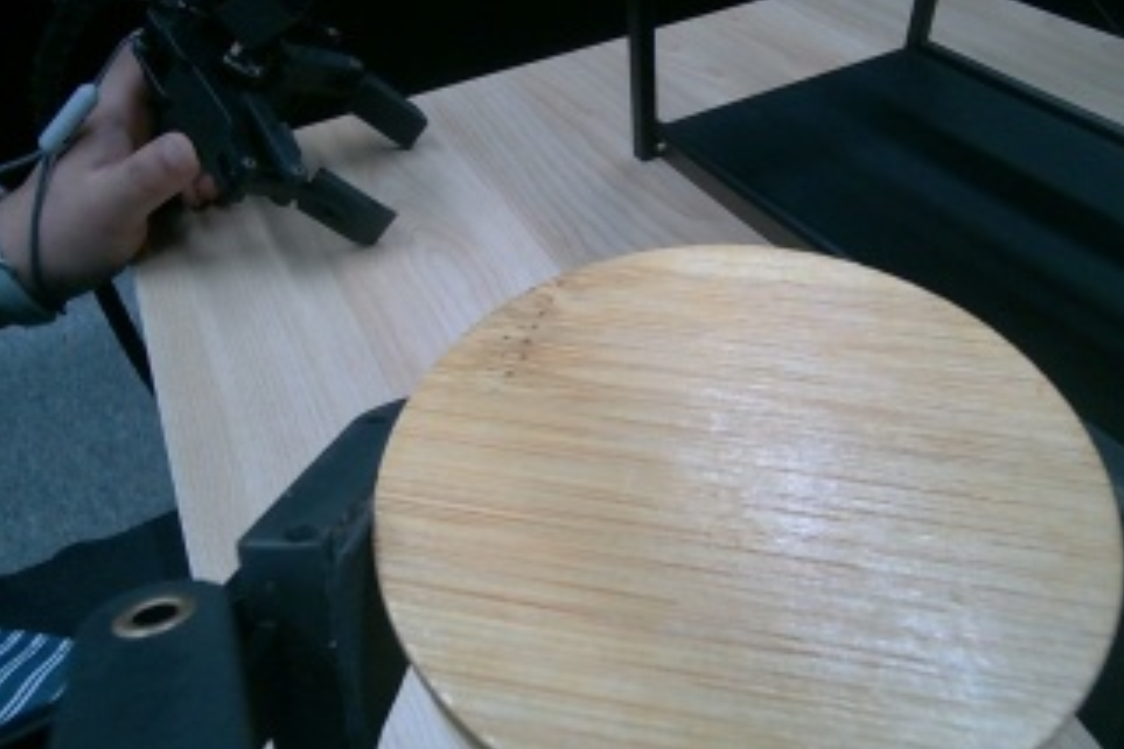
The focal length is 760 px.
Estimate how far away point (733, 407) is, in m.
0.071
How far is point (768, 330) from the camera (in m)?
0.077
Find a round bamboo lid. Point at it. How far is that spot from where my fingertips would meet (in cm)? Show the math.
Where the fingertips would meet: pixel (688, 443), depth ~ 11.2 cm
Round bamboo lid: pixel (747, 512), depth ~ 6.3 cm
Ahead = object depth - fingertip depth = 6.3 - 11.2 = -4.9 cm
Right of the fingertips ~ 0.1 cm
Down from the fingertips ~ 0.2 cm
Distance = sqrt(ahead**2 + right**2 + down**2) = sqrt((-4.9)**2 + 0.1**2 + 0.2**2) = 4.9 cm
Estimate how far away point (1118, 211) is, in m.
0.339
